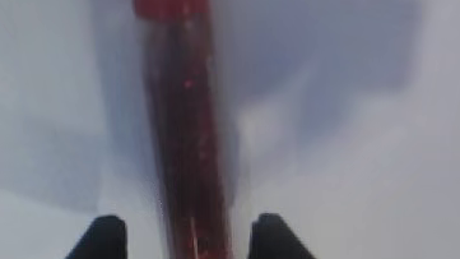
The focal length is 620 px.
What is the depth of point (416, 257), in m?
0.15
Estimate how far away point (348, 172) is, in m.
0.14
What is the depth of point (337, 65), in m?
0.13
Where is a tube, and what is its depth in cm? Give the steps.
Pixel: (173, 101)
Edge pixels: (148, 112), (218, 103)
Size in pixels = √((218 − 148)² + (112 − 103)²) = 71 px
Real size ≈ 1.4 cm
Distance from the camera = focal length × real size / size in pixels = 620 × 1.4 / 71 = 12.2 cm
